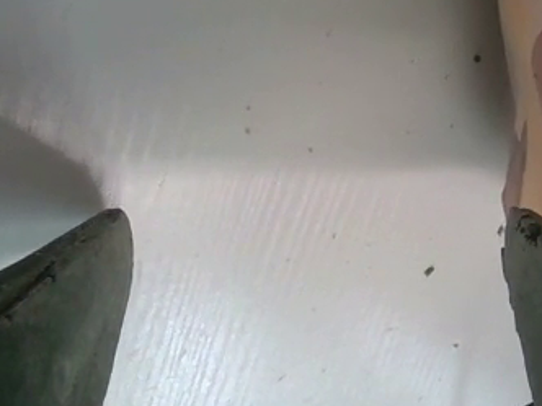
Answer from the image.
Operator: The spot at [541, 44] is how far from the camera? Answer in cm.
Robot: 13.5cm
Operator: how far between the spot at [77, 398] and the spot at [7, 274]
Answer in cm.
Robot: 2.6cm
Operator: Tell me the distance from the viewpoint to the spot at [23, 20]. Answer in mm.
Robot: 125mm
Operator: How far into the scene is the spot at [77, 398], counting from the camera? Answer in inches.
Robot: 4.8in
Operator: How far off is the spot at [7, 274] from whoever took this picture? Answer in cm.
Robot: 11.1cm
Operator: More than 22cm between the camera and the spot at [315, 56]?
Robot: nope
